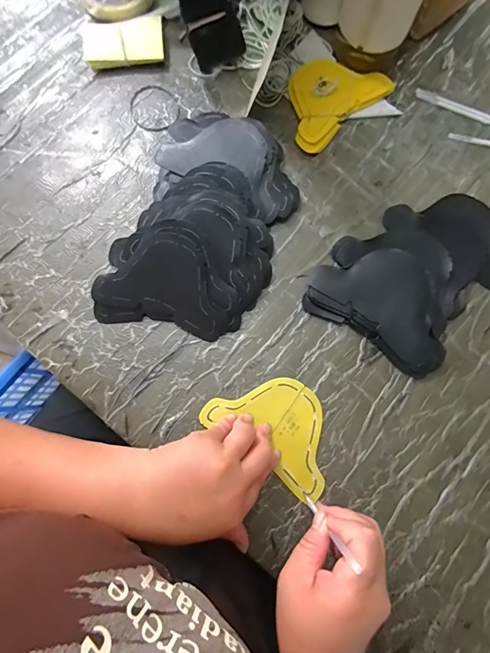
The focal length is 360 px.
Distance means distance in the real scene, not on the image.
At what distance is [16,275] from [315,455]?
0.360m

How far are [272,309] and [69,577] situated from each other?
27.5 centimetres

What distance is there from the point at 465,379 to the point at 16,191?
1.724ft

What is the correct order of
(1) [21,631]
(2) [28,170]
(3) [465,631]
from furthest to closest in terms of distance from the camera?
1. (2) [28,170]
2. (3) [465,631]
3. (1) [21,631]

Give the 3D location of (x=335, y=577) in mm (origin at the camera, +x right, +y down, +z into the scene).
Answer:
(62, 171, 246)

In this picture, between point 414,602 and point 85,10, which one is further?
point 85,10

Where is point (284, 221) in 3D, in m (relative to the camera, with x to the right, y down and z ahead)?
(0.044, -0.118, 0.405)

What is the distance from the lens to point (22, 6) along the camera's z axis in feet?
1.491

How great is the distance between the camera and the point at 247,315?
0.383 metres

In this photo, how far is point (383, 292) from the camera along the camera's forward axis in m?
0.371

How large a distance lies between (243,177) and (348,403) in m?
0.261

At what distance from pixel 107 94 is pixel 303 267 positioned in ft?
1.036

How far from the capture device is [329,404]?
0.364 m

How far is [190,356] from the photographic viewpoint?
371 millimetres

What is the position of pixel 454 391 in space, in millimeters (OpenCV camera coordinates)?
(215, 66, 370)

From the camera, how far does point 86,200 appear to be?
0.406 meters

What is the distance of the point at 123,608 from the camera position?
0.209 metres

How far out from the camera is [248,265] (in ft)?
1.225

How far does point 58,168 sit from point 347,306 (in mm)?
359

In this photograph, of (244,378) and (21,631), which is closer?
(21,631)

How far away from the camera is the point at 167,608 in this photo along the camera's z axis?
0.745ft

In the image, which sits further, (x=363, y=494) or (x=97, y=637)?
(x=363, y=494)

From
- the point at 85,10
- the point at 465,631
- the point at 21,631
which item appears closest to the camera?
the point at 21,631
